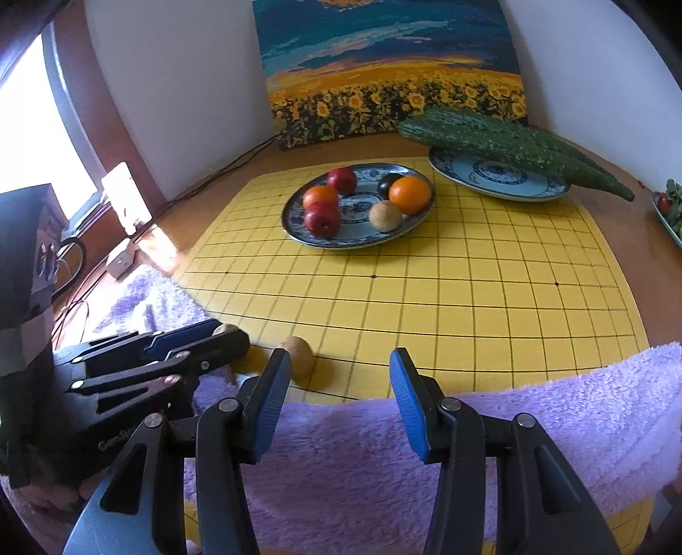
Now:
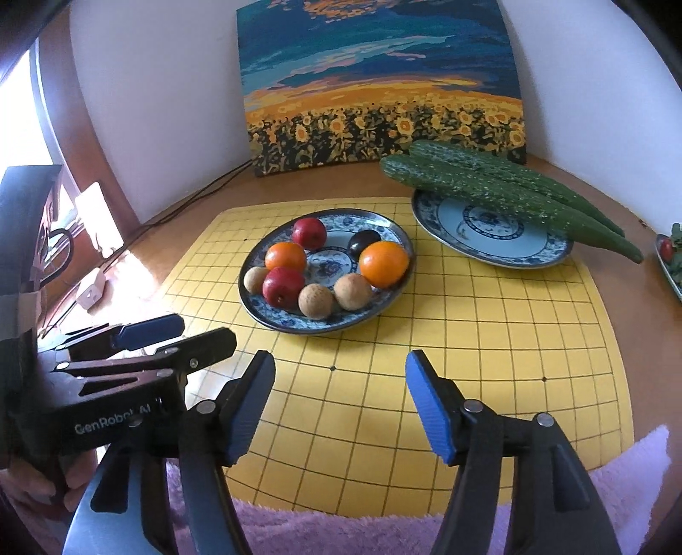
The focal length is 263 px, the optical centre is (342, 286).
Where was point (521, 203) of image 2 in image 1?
[521, 152]
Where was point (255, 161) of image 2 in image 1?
[279, 136]
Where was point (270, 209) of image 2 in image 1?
[300, 171]
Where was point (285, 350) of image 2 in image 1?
[329, 267]
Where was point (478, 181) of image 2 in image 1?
[483, 136]
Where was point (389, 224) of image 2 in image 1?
[411, 172]
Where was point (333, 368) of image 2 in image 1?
[373, 276]
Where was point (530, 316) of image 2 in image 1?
[538, 238]
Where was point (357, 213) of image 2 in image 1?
[382, 166]
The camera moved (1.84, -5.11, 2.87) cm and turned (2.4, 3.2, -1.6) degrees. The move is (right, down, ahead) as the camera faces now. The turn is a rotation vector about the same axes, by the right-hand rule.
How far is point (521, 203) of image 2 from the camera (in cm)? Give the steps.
Same point in image 1: (521, 152)
Lens distortion: too large to triangulate
Estimated depth ≈ 18.3 cm
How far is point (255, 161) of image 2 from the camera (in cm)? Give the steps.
Same point in image 1: (279, 136)
Lens distortion: too large to triangulate
Estimated depth ≈ 42.3 cm
